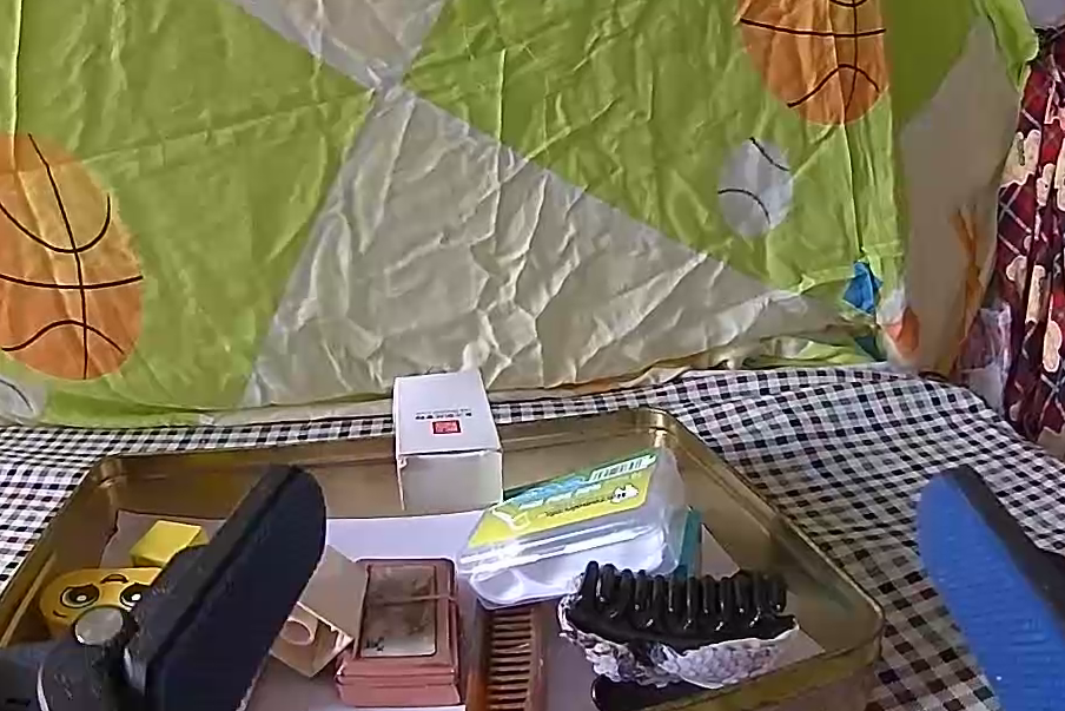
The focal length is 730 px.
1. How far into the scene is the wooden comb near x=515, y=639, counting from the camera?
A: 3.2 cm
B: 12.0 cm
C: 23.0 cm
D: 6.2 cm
C
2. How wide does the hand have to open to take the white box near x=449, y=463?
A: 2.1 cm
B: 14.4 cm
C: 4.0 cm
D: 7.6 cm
C
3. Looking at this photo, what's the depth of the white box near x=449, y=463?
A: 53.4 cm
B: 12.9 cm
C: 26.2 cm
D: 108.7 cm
C
